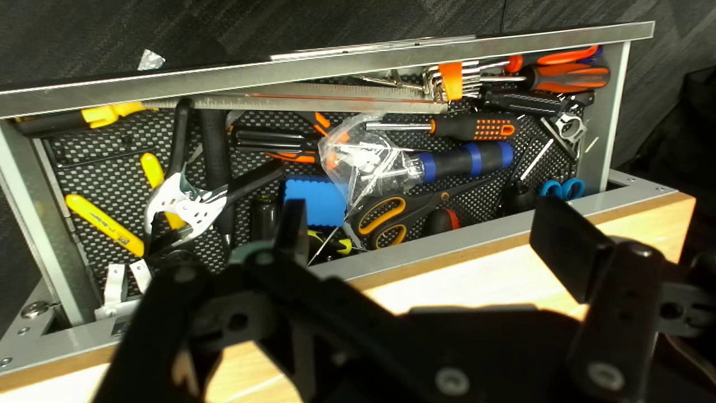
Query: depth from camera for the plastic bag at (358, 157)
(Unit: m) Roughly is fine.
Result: 0.42 meters
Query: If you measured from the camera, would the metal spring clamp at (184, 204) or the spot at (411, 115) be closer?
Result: the metal spring clamp at (184, 204)
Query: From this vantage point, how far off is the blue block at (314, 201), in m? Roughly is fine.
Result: 0.42 meters
